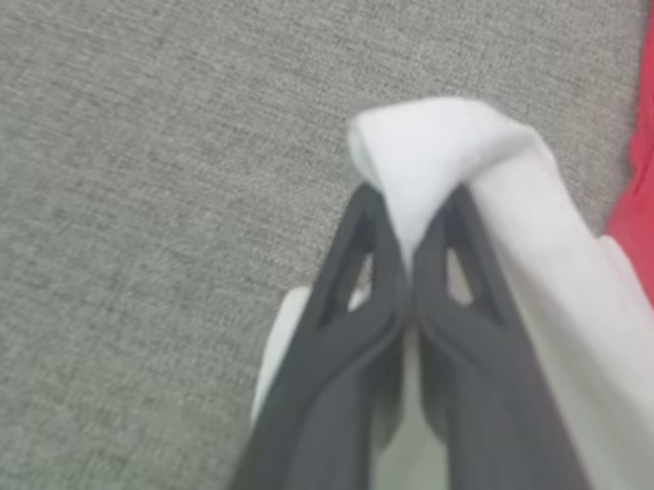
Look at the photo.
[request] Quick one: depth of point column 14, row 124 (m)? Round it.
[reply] 0.17 metres or so.
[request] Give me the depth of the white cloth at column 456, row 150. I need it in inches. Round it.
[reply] That's 4 inches.
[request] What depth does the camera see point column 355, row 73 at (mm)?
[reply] It's 182 millimetres away.
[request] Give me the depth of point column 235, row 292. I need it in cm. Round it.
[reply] Point column 235, row 292 sits about 16 centimetres away.
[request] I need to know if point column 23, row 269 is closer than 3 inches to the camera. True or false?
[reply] false
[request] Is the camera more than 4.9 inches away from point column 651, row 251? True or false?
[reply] true
